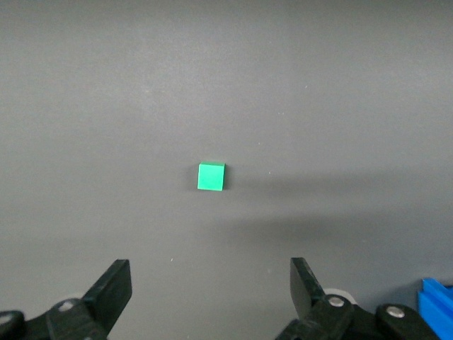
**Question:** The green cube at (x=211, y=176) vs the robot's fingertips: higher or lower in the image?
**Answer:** In the image, the green cube at (x=211, y=176) appears higher than the robot's fingertips.

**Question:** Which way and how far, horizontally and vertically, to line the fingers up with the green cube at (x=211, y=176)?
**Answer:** Translate 1.5 cm left and 3.7 cm up.

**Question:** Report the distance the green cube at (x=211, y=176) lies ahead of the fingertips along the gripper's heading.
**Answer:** Close to 23.2 cm.

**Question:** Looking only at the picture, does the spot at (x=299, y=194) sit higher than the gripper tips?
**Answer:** Yes.

